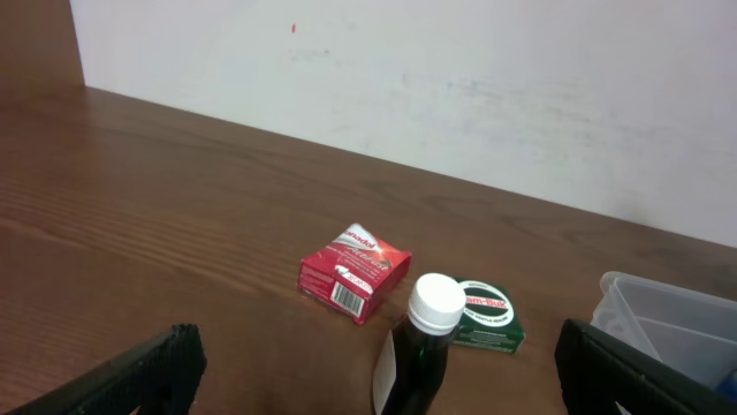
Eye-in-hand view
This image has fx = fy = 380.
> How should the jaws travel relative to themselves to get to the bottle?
Right 2.4 cm / down 9.8 cm / forward 8.3 cm
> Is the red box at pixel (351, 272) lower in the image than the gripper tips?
No
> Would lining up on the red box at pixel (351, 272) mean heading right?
No
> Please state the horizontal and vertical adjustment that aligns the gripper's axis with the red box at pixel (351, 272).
Left 1.7 cm / down 11.6 cm
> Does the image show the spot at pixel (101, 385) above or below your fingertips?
Below
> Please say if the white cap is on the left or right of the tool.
Right
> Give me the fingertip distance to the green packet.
25.1 cm
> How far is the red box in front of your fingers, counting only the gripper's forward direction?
19.1 cm
